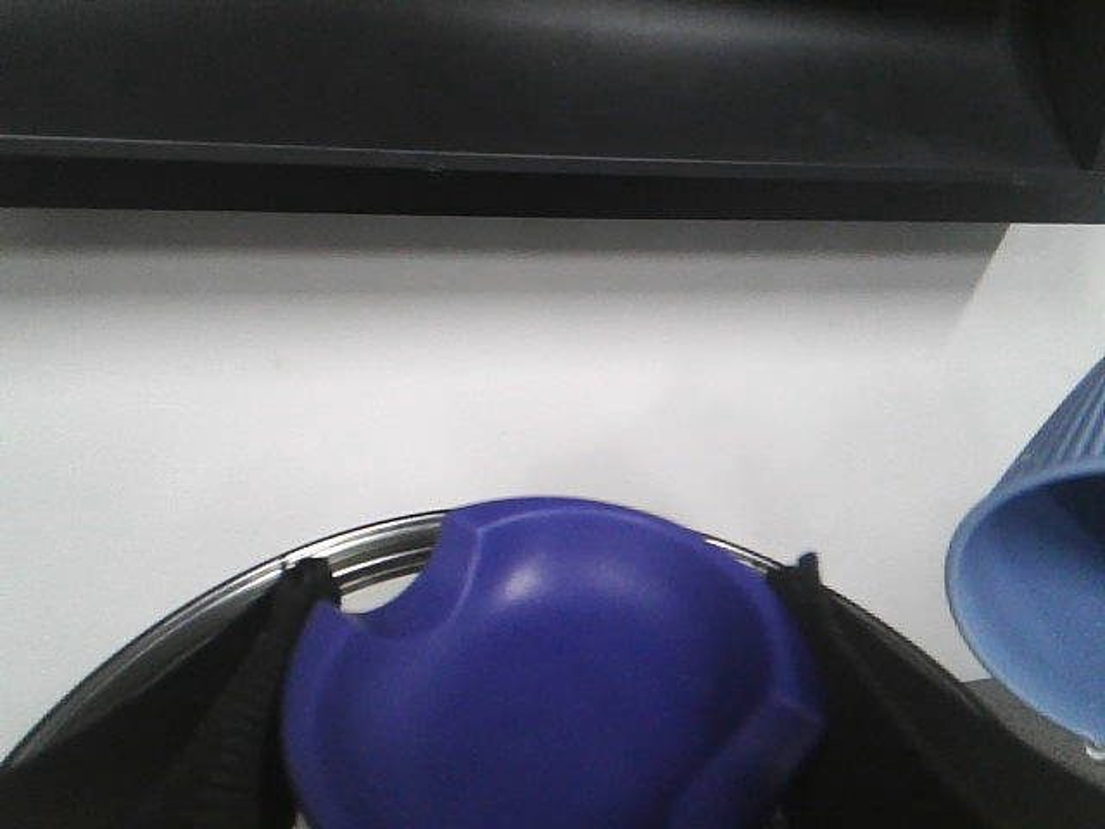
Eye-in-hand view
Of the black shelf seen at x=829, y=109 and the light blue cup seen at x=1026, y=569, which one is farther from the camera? The black shelf.
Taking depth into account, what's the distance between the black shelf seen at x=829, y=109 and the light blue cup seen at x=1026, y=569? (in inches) Approximately 8.5 inches.
